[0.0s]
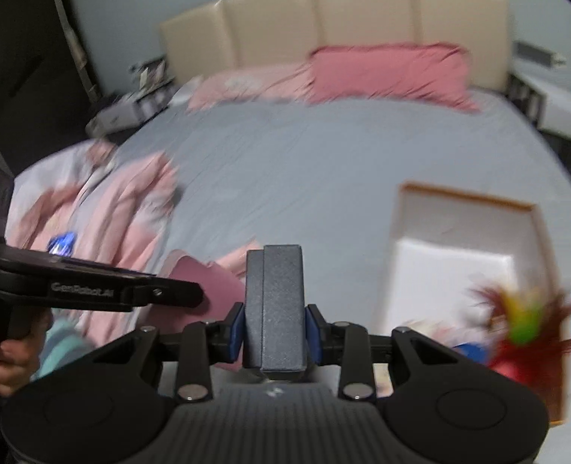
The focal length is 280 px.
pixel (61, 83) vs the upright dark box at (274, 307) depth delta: 1201 mm.
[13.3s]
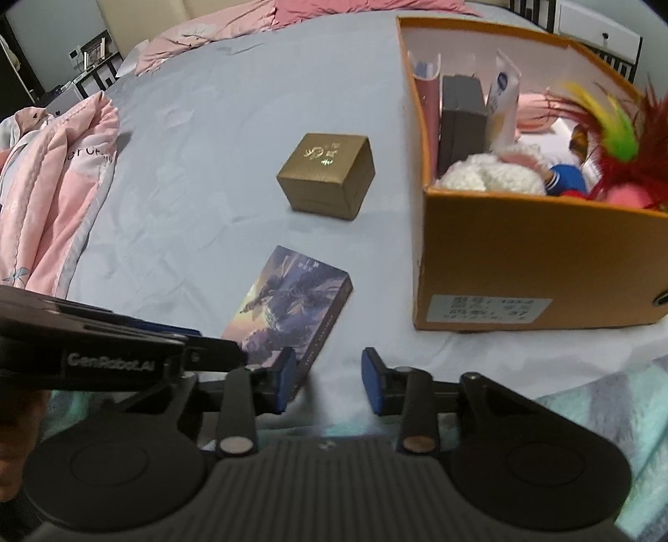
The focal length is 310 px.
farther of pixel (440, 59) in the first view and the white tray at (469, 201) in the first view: Pixel (440, 59) in the first view.
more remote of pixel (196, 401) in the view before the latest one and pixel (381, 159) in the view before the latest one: Pixel (381, 159) in the view before the latest one.
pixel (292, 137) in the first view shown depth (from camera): 799 mm.
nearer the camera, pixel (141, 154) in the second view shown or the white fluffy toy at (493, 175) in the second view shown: The white fluffy toy at (493, 175) in the second view shown.
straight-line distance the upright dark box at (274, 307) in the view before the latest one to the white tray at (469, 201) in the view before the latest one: 349 mm.
